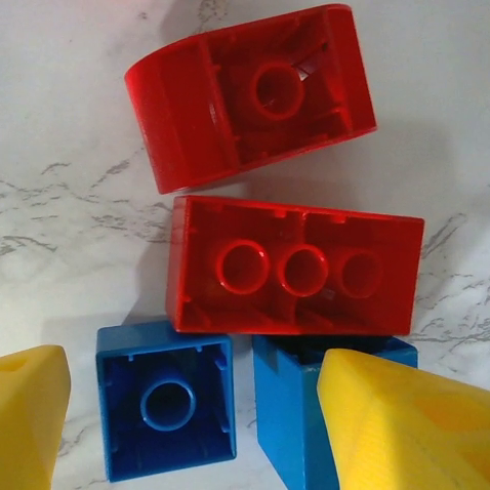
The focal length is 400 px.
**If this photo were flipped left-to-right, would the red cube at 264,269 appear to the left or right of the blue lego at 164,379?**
left

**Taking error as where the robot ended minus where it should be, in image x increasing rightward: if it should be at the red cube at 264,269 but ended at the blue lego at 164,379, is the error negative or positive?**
negative

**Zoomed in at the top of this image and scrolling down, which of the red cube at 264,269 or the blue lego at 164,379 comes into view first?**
the red cube

